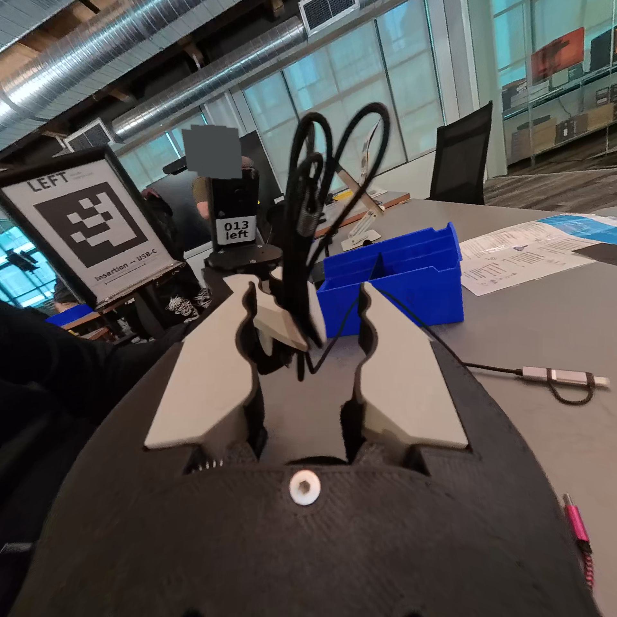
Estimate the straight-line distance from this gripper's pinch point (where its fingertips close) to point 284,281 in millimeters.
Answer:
17

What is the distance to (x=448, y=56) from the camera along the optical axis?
3.96 m

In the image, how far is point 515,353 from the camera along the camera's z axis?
0.993 ft

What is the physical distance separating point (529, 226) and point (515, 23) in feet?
17.83

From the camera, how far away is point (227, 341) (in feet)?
0.30

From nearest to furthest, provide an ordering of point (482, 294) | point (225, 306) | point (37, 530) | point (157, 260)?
1. point (225, 306)
2. point (37, 530)
3. point (482, 294)
4. point (157, 260)

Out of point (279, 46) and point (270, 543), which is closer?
point (270, 543)

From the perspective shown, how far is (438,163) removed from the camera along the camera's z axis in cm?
153.5

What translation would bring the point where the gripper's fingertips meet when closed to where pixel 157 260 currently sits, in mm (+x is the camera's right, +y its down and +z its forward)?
(-410, -116, 548)

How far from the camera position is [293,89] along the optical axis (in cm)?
421.7

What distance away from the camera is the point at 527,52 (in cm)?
363.1

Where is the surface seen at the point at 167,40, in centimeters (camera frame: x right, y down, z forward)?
(-137.6, -262.1, 253.3)

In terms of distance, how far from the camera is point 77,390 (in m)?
0.32

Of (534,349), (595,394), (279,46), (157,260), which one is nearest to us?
(595,394)

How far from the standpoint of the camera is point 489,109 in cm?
112.1

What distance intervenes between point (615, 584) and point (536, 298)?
32.2 cm

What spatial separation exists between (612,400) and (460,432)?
0.28 meters

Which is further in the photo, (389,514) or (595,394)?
(595,394)

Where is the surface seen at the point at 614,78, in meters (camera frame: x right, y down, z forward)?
(4.090, -3.068, 3.459)

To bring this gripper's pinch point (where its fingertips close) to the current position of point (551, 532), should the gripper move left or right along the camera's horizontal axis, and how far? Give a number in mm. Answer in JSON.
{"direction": "right", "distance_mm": 44}

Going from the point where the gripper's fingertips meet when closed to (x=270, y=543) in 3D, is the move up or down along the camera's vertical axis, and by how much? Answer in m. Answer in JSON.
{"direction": "down", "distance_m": 0.054}

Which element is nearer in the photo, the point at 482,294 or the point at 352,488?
the point at 352,488

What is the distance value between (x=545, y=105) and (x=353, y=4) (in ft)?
10.04

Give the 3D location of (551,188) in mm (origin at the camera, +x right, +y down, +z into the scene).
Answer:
(2637, -1297, 2805)

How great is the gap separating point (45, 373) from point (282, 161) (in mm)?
5089

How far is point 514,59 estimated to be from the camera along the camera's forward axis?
373.9cm

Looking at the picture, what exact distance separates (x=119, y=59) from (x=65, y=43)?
40.1 cm
